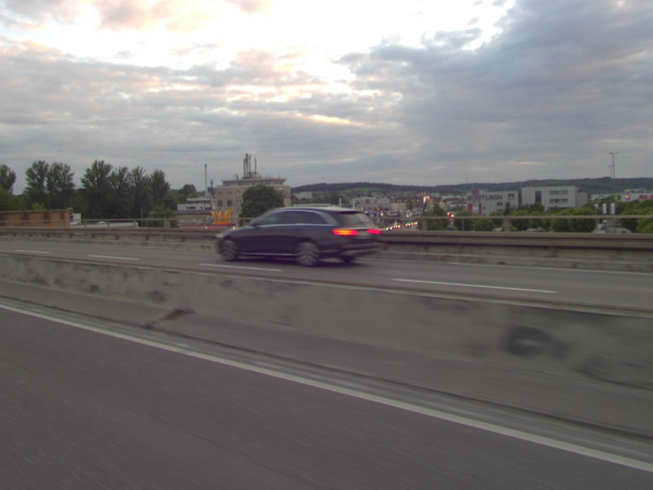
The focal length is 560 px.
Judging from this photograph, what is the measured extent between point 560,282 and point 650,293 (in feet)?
5.57

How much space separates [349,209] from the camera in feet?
44.1

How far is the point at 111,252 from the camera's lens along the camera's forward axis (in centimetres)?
2068

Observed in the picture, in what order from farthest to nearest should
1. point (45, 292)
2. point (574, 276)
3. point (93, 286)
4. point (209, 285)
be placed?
point (574, 276) > point (45, 292) > point (93, 286) > point (209, 285)

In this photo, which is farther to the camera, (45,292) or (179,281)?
(45,292)

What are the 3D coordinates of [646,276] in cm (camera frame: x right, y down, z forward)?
(624, 58, 1147)

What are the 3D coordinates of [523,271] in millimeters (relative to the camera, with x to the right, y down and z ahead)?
(4265, 539, 12587)

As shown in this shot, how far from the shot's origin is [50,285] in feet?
34.3

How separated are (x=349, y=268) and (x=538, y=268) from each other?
13.8ft

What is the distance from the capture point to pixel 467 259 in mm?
14737

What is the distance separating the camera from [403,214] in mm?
13321

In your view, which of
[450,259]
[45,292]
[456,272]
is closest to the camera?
[45,292]

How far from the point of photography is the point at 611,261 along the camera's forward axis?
1271 cm

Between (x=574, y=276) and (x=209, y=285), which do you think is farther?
(x=574, y=276)

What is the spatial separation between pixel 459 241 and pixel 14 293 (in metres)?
10.6

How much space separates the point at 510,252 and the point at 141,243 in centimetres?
1581

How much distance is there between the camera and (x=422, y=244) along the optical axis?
1338cm

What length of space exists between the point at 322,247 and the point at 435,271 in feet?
8.89

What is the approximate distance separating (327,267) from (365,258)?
1315 mm

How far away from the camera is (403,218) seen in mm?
13198

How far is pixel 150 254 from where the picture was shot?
19325 mm

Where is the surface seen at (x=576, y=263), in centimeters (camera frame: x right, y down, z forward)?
(564, 39, 1318)

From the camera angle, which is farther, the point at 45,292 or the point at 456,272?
the point at 456,272
